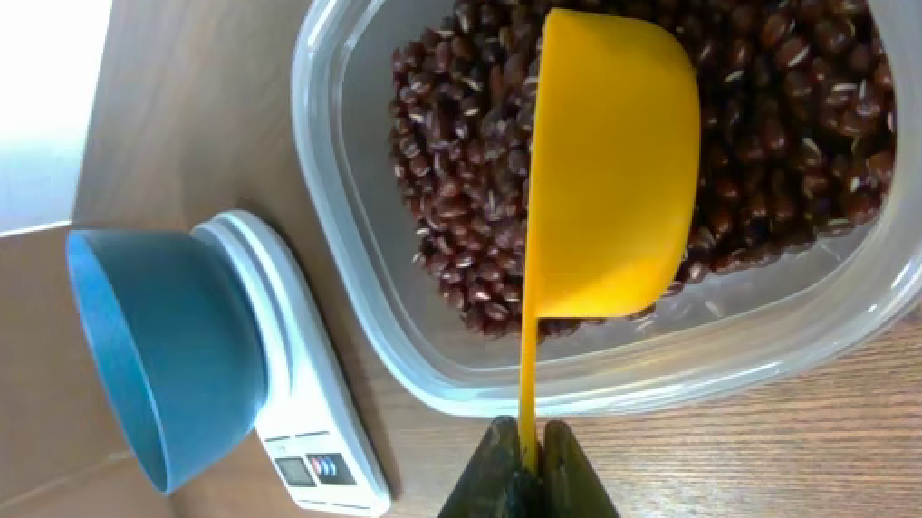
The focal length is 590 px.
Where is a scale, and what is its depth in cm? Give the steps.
Position in the image: (312, 433)
Edge pixels: (223, 212), (343, 513)
Size in pixels = √((343 − 223)² + (513 − 212)²) = 324 px
Real size ≈ 21.8 cm
Distance = focal length × real size / size in pixels = 590 × 21.8 / 324 = 39.7 cm
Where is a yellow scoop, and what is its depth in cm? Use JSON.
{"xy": [618, 104], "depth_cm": 10.4}
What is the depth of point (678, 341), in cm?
10.7
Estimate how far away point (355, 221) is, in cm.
17.8
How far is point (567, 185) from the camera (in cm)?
10.2
